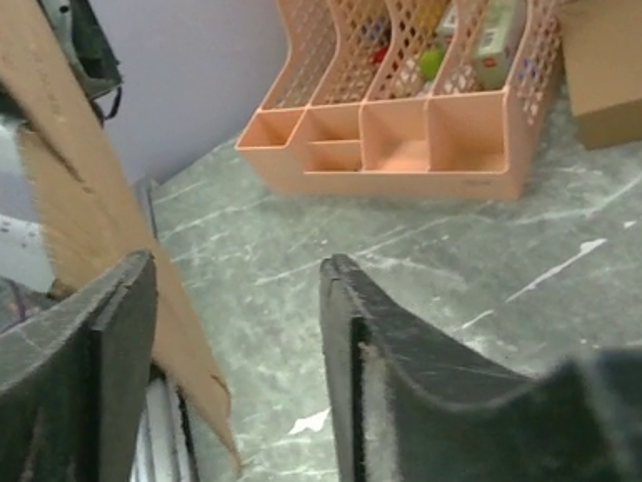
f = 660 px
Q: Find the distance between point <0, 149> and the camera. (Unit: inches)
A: 23.1 inches
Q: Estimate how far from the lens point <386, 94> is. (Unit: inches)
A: 30.3 inches
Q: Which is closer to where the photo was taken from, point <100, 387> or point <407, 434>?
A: Point <407, 434>
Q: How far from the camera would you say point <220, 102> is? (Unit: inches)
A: 38.9 inches
